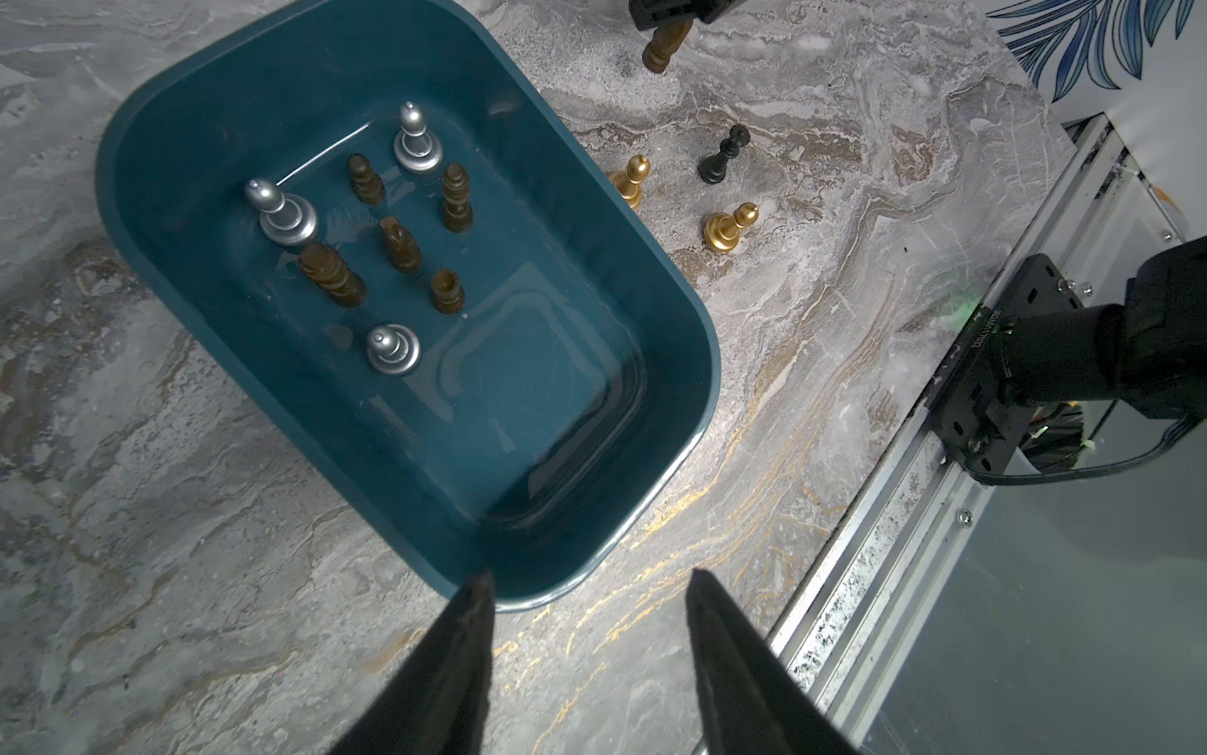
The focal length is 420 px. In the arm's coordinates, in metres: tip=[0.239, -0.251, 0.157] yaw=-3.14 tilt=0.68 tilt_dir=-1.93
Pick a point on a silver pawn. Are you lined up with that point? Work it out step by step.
Silver pawn: at (286, 213)
Going straight down, the gripper lands at: (524, 500)
Error right in the picture ≈ -0.117 m
Error up in the picture ≈ 0.130 m
Picture right, in the arm's axes = (cos(yaw), sin(yaw)) = (cos(-3.14), sin(-3.14)) = (-1.000, -0.002)
Picture up, in the arm's axes = (-sin(yaw), cos(yaw)) = (0.002, -1.000)
Move = error right · picture right + error up · picture up = -0.117 · (-1.000, -0.002) + 0.130 · (0.002, -1.000) = (0.117, -0.130) m
New position = tip + move = (0.239, -0.251) + (0.117, -0.130) = (0.356, -0.381) m
Distance to move = √(0.117² + (-0.130)²) = 0.175 m
Lined up (within 0.02 m)? 0.175 ≥ 0.02, so no
